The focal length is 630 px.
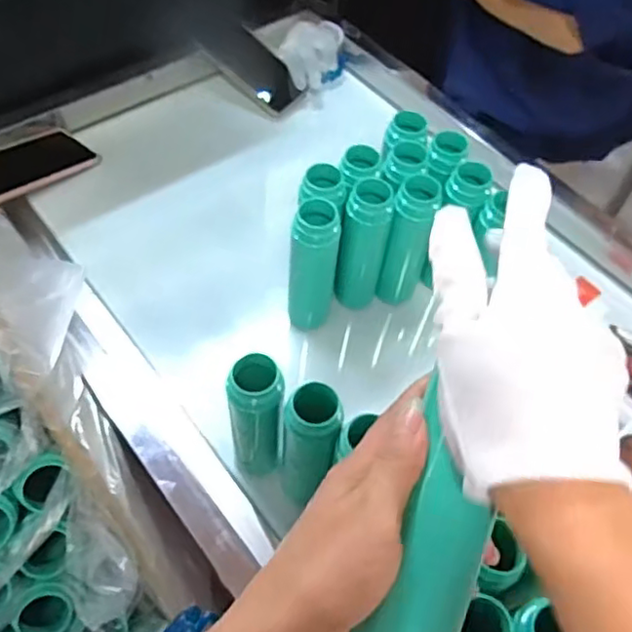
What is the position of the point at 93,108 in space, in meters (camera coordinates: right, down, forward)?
(-0.299, -0.278, 0.846)

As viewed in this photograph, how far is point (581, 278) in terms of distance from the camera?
76.5 cm

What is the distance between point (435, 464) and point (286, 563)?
0.243 feet

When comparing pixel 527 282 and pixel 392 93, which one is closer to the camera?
pixel 527 282

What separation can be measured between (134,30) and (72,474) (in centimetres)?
67.4

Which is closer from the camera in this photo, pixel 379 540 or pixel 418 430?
pixel 379 540

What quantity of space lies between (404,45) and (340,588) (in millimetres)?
1186

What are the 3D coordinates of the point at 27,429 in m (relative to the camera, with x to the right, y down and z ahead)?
(-0.203, 0.080, 0.444)

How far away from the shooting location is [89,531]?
0.464 meters

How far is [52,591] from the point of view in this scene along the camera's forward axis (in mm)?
464

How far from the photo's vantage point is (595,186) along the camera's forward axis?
1409mm

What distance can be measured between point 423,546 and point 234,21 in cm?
85.2

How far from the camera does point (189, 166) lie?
2.834 feet

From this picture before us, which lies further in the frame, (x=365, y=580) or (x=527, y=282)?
(x=527, y=282)

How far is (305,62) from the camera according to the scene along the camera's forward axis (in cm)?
91.6

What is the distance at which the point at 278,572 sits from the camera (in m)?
0.245

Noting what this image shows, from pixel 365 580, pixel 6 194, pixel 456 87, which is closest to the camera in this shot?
pixel 365 580

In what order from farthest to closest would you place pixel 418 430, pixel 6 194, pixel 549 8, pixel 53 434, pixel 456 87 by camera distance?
1. pixel 456 87
2. pixel 6 194
3. pixel 549 8
4. pixel 53 434
5. pixel 418 430

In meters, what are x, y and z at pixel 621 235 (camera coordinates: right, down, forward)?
(0.360, -0.095, 0.742)

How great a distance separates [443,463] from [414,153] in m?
0.435

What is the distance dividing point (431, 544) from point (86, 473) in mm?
293

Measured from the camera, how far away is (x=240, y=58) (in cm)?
94.9

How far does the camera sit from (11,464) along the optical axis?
43.1 centimetres
